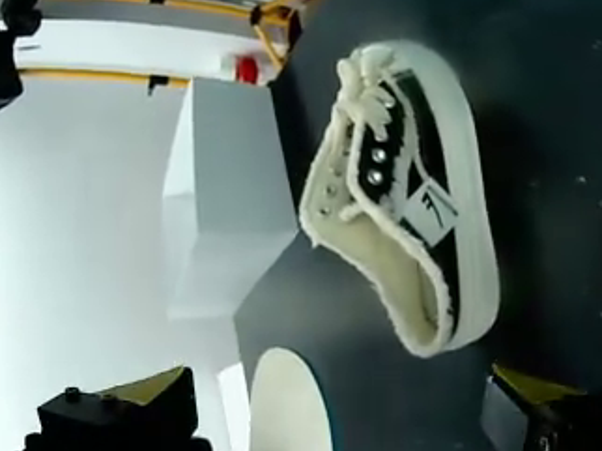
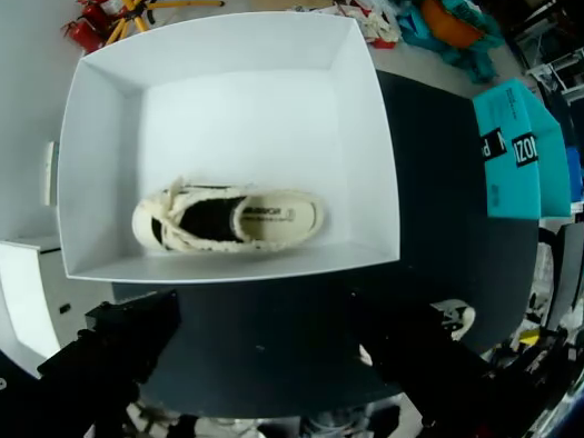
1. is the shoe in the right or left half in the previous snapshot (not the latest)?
right
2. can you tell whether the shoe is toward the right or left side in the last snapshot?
left
